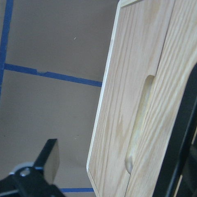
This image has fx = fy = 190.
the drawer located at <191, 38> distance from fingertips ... 11.3 cm
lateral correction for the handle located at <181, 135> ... right: 4.0 cm
